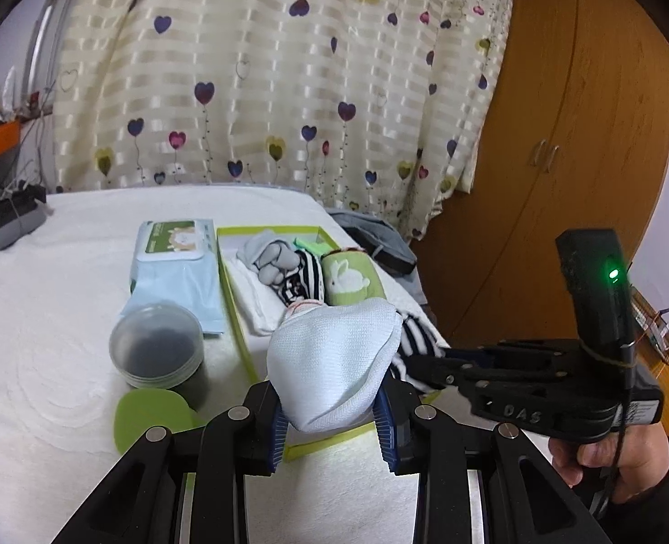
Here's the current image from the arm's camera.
Which has the larger distance to the camera, the point at (x=324, y=291) or the point at (x=511, y=229)? Tell me briefly.
That's the point at (x=511, y=229).
distance camera the point at (x=440, y=436)
Tell me briefly.
6.3 centimetres or so.
How far is the point at (x=511, y=229) located from the point at (x=131, y=127)? Tell me briefly.
roughly 113.1 centimetres
Looking at this photo, what's the depth of the point at (x=110, y=256)? Tell me briefly.
The camera is 28.0 centimetres from the point at (x=110, y=256).
For the log: distance between the point at (x=440, y=436) and the point at (x=110, y=256)? Tell me briefly.
Approximately 39.4 centimetres.
Let me know the depth of the point at (x=297, y=456). Tell me briefly.
I'd estimate 17.0 centimetres.
what is distance of the point at (x=180, y=277) to the camera
Tell me briefly.
It's 20.7 centimetres away.
